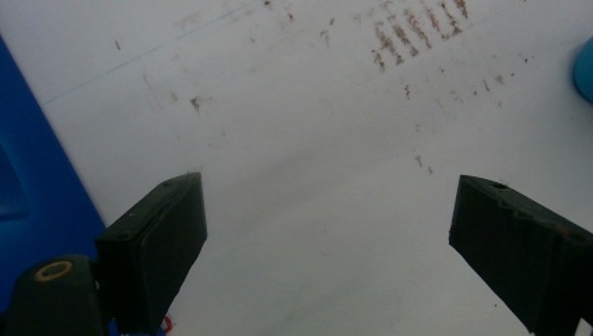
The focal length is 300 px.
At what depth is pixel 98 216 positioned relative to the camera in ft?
0.581

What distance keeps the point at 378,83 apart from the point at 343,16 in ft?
0.156

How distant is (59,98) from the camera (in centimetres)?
17.8

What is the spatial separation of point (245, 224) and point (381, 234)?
0.085m

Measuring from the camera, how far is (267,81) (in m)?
0.186

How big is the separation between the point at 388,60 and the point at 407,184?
0.260ft

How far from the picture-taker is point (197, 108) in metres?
0.183

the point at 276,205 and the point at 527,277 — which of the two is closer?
the point at 527,277

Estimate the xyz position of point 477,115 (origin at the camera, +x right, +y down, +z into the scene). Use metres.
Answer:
(0.119, -0.034, 0.196)

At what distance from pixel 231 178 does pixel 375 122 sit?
3.78 inches

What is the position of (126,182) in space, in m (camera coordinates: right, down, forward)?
(-0.101, 0.009, 0.180)

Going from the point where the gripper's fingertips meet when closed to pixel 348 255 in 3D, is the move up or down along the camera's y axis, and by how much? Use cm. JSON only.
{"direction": "down", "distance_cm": 4.8}

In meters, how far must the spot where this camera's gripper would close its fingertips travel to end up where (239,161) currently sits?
0.085

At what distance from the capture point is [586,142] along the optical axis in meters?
0.201

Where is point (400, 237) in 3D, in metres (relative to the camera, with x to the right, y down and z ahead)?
(0.067, 0.044, 0.191)

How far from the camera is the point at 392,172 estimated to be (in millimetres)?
191

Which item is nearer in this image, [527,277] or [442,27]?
[527,277]

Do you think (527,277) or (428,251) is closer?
(527,277)

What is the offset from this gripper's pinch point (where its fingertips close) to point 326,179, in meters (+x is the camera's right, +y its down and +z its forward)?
(0.009, 0.001, 0.076)

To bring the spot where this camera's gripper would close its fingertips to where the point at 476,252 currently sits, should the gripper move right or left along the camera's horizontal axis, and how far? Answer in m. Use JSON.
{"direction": "right", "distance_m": 0.040}

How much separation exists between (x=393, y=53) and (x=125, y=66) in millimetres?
166

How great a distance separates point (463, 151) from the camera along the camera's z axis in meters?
0.195

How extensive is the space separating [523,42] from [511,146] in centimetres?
6.9

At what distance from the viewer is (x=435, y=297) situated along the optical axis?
0.193 m

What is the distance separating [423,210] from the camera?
0.631ft
